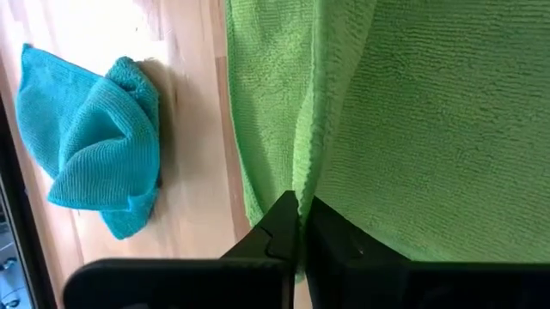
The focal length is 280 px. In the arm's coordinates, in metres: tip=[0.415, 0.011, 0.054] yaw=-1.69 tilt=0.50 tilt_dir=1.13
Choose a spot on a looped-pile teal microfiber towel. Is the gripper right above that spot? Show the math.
Looped-pile teal microfiber towel: at (88, 112)
Going straight down, the gripper lands at: (340, 173)
Offset right in the picture ≈ -0.191 m
Offset up in the picture ≈ 0.033 m
Picture right, in the arm's axes = (cos(yaw), sin(yaw)) = (cos(-1.69), sin(-1.69)) = (-0.119, -0.993)
Picture up, in the arm's axes = (-sin(yaw), cos(yaw)) = (0.993, -0.119)
Move = offset right × picture right + offset up × picture up = -0.191 × (-0.119, -0.993) + 0.033 × (0.993, -0.119) = (0.055, 0.186) m
Goal = tip + move = (0.415, 0.011) + (0.055, 0.186) = (0.470, 0.197) m
Length of the move = √(0.055² + 0.186²) = 0.194 m
Lined up (within 0.02 m)? 0.194 ≥ 0.02, so no
